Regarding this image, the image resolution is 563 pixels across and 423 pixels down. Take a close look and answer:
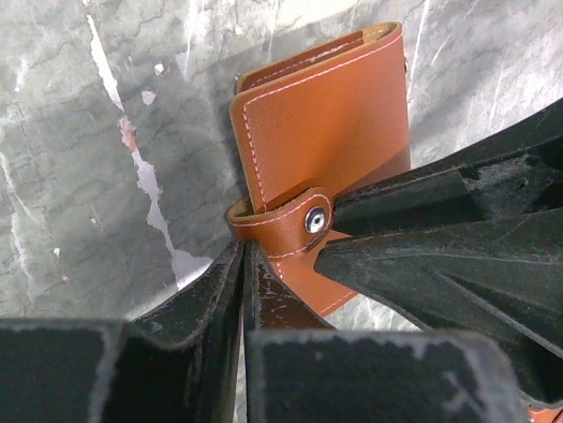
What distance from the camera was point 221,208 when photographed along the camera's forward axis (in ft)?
0.489

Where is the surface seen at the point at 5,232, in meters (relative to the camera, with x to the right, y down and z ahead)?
(-0.075, 0.006, 0.109)

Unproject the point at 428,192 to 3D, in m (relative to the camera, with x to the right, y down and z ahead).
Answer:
(0.048, -0.006, 0.140)

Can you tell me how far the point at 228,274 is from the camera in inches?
4.26

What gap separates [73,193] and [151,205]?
24mm

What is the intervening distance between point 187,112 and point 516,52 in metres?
0.194

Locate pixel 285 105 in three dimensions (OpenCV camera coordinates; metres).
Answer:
(0.001, -0.032, 0.128)

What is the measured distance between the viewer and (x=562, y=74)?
270mm

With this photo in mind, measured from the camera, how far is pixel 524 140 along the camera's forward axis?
125 millimetres

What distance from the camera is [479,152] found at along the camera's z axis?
13.2cm

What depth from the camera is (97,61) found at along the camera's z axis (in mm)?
109

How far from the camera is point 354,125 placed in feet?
0.484

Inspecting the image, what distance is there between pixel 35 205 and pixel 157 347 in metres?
0.092

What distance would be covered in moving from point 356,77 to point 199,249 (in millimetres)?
80

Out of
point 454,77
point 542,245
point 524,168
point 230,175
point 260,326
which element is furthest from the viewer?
point 454,77

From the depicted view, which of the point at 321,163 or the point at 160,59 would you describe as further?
the point at 321,163

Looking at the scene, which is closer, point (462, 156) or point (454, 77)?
point (462, 156)

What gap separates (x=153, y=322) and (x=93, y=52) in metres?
0.074

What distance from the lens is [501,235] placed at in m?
0.108

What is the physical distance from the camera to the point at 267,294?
0.315 ft

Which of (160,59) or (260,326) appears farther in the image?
(160,59)

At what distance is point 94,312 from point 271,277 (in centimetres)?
6.5

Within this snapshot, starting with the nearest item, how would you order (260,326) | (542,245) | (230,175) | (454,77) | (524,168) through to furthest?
(260,326), (542,245), (524,168), (230,175), (454,77)
